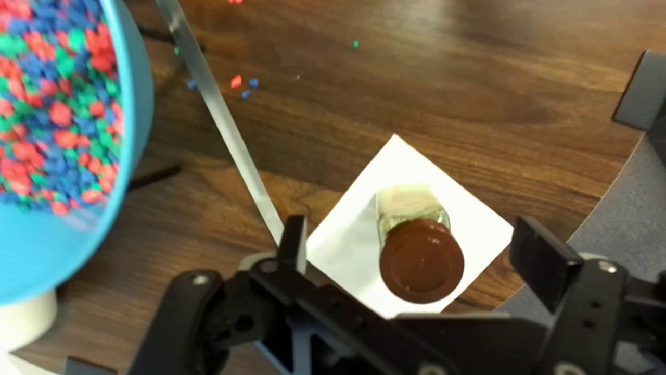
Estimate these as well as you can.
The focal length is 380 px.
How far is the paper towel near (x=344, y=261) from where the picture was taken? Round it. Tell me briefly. Maybe 32 centimeters.
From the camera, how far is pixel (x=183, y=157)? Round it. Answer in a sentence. The depth is 31 centimeters.
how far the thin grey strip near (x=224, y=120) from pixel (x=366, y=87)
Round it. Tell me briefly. Approximately 11 centimeters.
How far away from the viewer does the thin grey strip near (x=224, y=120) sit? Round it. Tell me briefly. 26 centimeters or so.
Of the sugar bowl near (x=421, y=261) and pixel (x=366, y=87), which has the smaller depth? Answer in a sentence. I'd say the sugar bowl near (x=421, y=261).
